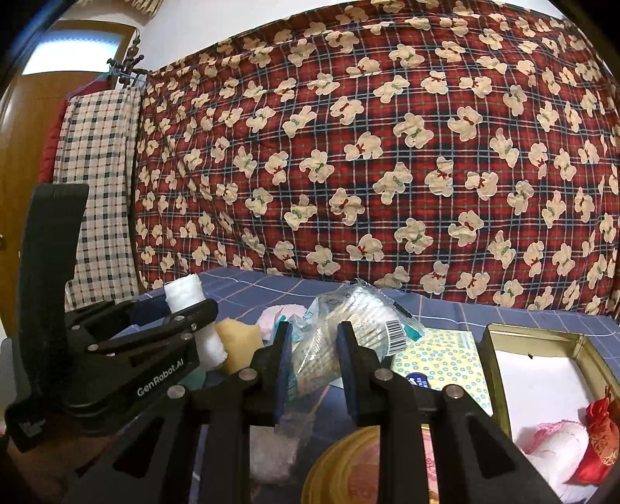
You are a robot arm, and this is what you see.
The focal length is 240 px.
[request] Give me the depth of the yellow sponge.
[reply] 24.7 cm
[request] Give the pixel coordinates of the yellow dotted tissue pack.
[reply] column 442, row 361
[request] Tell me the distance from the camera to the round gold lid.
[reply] 9.8 cm
